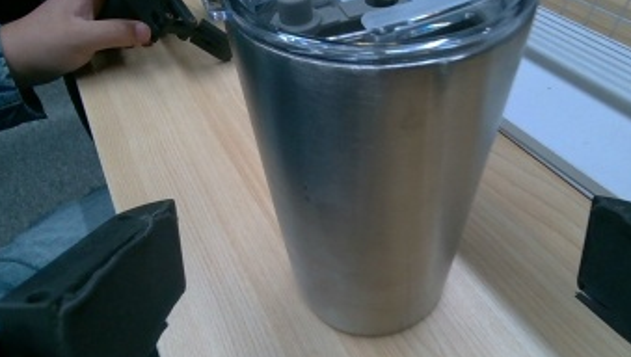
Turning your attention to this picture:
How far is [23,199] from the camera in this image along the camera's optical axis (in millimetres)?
1175

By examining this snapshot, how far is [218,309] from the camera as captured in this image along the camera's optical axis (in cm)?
22.5

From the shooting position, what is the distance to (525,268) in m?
0.22

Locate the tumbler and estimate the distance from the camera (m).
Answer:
(378, 144), 0.117 m

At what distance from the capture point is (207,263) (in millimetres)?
245

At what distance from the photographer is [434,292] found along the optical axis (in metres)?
0.20

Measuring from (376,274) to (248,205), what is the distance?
127 millimetres

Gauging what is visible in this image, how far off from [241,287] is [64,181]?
3.886 ft

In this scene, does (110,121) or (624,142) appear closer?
(624,142)

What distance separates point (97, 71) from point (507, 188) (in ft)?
1.22

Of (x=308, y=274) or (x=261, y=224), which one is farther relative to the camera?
(x=261, y=224)

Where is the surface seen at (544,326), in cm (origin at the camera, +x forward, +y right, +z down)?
(20.1, 11.9, 7.7)

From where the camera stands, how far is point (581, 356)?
0.19 meters

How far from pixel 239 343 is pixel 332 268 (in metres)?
0.08

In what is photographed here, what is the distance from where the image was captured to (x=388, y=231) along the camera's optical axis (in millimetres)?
147

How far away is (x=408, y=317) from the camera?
19.7 cm

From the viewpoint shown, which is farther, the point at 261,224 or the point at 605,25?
the point at 605,25

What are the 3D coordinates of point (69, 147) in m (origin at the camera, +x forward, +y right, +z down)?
(1.295, -0.753, -0.094)
